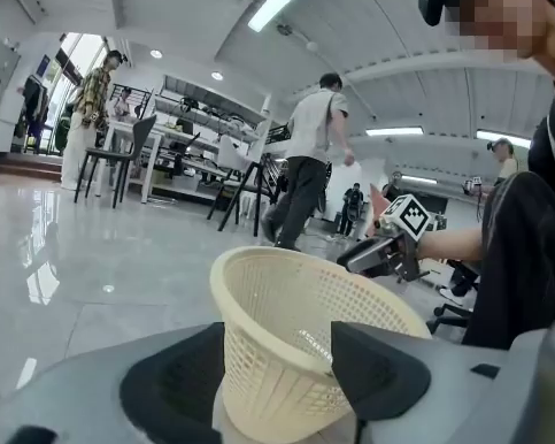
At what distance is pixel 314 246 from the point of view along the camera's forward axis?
6.525ft

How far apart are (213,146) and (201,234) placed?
6.701 feet

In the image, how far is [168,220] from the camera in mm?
1282

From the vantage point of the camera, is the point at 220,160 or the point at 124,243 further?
the point at 220,160

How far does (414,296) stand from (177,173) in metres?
2.771

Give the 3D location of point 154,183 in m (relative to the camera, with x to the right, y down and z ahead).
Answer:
(-1.819, -0.603, 2.267)

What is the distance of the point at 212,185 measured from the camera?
3287 millimetres

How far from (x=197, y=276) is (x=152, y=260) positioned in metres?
0.210

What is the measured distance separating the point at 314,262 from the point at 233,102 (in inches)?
127.74

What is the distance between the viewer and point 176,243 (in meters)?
0.869

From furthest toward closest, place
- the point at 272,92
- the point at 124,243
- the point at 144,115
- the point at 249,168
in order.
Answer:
the point at 272,92 → the point at 144,115 → the point at 249,168 → the point at 124,243

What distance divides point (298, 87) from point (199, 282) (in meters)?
4.133

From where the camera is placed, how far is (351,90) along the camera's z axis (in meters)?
2.784

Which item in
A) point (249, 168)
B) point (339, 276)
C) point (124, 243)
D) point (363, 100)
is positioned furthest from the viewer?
point (363, 100)

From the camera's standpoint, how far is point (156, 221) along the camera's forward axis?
3.782ft

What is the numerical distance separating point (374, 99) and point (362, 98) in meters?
0.223

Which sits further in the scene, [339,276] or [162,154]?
[162,154]

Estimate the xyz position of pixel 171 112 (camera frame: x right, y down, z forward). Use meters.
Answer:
(-1.750, -1.871, 2.424)

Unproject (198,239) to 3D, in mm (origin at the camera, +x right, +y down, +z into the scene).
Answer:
(-508, 109, 1050)

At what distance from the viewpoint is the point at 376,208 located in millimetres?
1692

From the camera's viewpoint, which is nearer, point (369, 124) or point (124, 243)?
point (124, 243)

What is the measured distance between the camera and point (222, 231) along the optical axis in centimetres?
144.0

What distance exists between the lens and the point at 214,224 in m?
1.622
